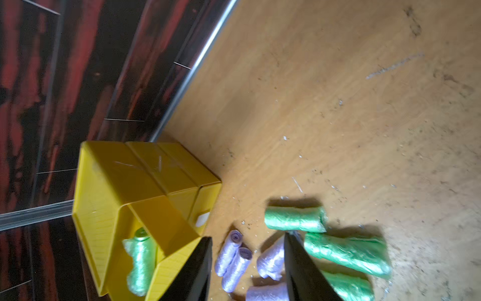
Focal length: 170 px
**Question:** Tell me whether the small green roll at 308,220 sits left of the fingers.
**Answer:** no

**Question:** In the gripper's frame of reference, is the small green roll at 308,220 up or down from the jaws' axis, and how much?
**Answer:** down 13.6 cm

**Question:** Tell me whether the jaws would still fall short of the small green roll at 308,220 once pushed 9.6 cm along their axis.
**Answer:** yes

